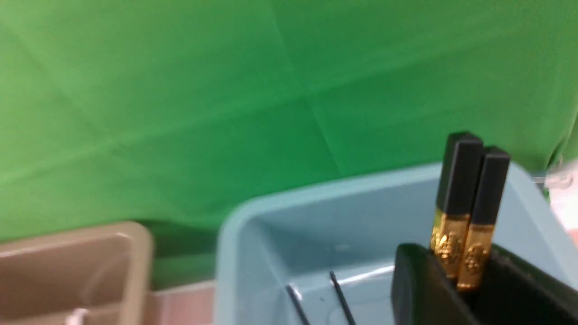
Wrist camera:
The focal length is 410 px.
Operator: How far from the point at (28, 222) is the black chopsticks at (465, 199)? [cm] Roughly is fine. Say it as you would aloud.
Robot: Thirty-two centimetres.
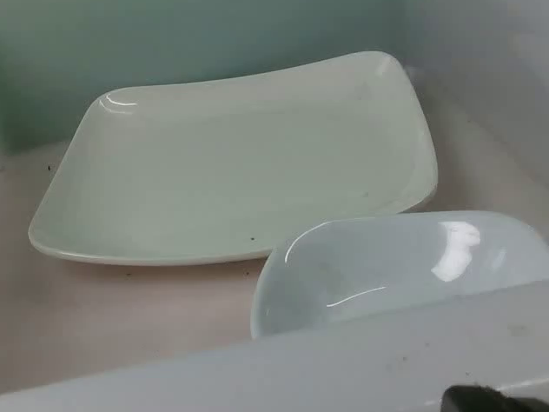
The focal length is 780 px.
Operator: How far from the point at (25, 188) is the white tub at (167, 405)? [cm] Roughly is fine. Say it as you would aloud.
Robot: Forty-three centimetres.
